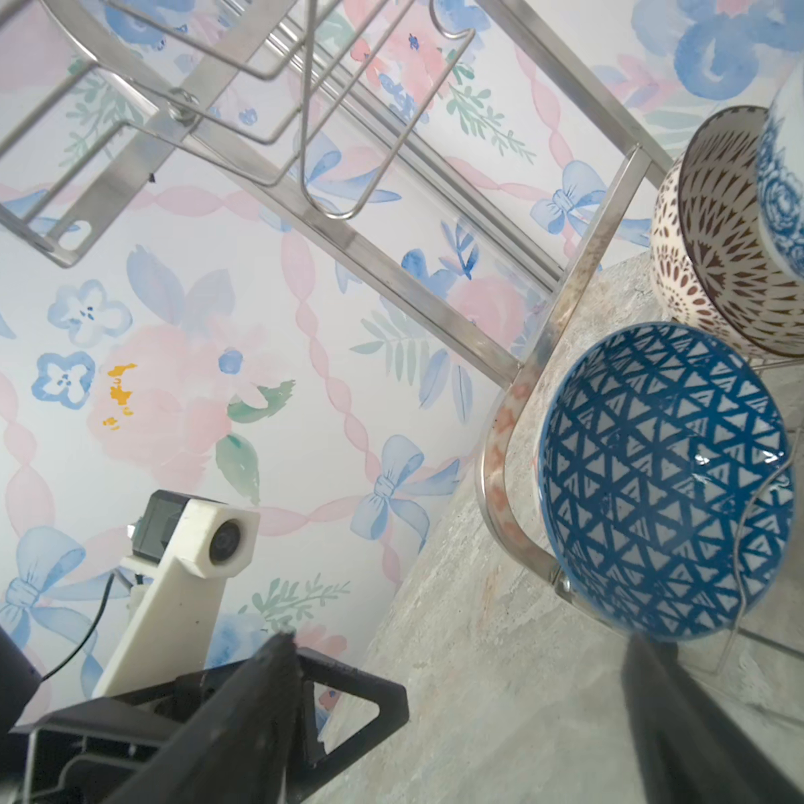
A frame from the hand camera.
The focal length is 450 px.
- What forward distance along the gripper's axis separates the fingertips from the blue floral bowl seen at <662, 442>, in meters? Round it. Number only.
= 0.11
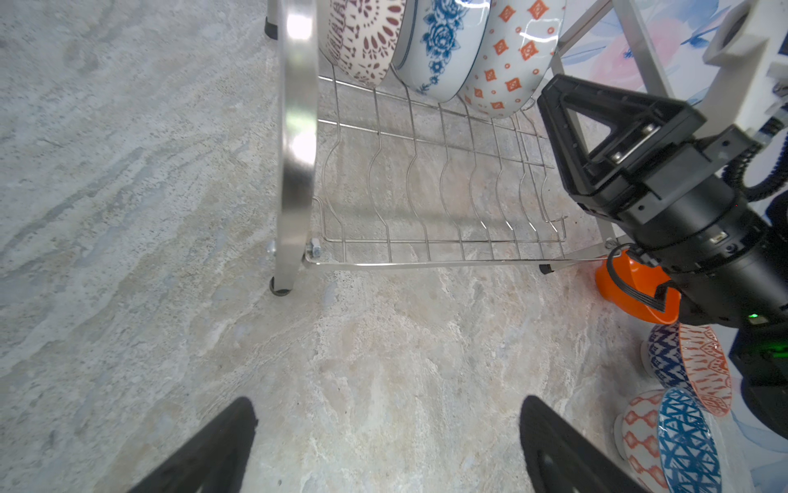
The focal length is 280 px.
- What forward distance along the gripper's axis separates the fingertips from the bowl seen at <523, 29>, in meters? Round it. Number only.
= 0.18
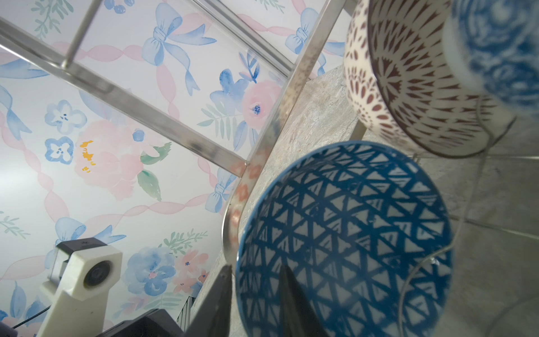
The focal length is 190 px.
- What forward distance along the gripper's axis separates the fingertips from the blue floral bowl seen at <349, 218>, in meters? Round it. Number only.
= 0.04
